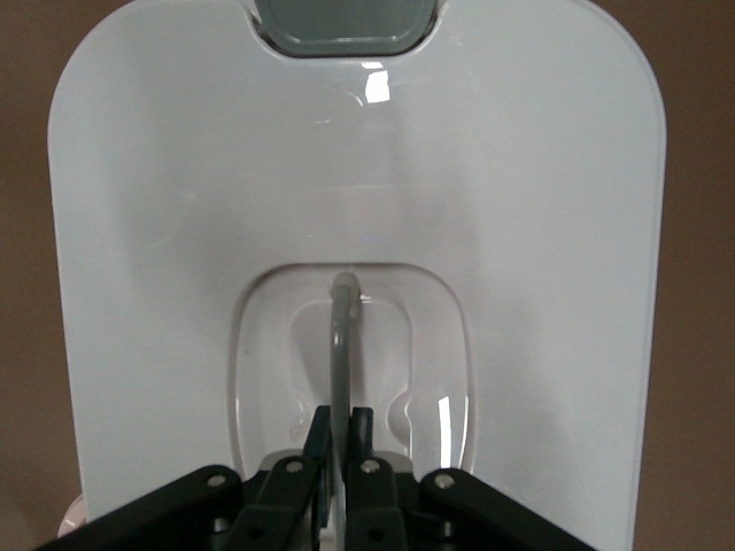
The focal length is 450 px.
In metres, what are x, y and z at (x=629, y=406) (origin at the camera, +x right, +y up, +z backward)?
(0.095, -0.046, -0.162)

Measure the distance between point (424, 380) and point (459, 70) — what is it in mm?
110

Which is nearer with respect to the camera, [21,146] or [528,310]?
[528,310]

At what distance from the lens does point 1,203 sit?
16.24 inches

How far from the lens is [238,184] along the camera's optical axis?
0.526 ft

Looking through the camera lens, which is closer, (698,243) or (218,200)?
(218,200)

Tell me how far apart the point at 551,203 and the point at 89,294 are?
0.570ft

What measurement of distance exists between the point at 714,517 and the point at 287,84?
525 mm

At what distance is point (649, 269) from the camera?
15.3 cm

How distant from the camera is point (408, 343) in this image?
0.546 feet

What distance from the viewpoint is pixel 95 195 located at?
0.16m

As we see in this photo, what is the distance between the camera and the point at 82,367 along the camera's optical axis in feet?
0.57

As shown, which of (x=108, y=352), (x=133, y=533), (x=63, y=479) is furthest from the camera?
(x=63, y=479)

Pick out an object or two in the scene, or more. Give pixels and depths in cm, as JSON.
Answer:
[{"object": "lid", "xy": [172, 231], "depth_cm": 16.5}]

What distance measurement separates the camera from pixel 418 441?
17.2 centimetres

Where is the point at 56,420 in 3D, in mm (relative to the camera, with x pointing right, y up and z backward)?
(-327, -146, -458)

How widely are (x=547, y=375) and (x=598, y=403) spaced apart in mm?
22

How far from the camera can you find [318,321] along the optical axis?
169 mm
